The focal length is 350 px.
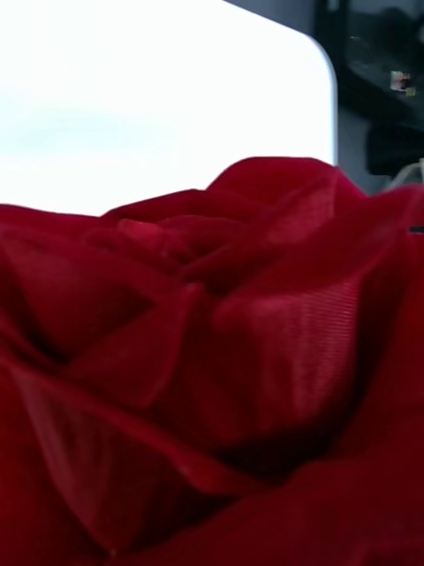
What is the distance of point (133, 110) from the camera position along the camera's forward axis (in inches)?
11.21

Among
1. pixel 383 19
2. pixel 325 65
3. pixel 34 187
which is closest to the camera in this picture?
pixel 34 187

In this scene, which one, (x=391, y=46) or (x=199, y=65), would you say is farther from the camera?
(x=391, y=46)

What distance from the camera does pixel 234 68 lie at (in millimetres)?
332

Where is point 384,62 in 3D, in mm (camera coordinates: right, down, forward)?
(668, -836, 1294)

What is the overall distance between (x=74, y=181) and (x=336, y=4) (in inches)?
58.28

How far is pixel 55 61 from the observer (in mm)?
254

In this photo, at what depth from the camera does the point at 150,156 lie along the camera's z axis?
11.57 inches

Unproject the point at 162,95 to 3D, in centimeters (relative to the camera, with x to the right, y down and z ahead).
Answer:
(-3.8, -16.3, 29.7)

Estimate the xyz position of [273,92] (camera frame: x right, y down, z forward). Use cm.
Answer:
(6.8, -19.8, 35.6)

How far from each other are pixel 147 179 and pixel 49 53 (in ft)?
0.366

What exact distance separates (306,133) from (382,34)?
4.298ft

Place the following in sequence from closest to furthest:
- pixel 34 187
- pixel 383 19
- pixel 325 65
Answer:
pixel 34 187 < pixel 325 65 < pixel 383 19

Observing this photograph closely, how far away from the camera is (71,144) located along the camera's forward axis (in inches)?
10.32

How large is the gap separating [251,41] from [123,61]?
0.141 m

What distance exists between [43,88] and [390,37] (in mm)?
1550

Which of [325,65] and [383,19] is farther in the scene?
[383,19]

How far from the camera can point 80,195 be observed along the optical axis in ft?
0.877

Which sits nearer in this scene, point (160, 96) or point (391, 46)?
point (160, 96)

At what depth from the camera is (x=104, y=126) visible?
274 millimetres

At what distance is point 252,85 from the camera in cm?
34.3

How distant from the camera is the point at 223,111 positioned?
328 millimetres

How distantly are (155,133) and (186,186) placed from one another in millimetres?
50
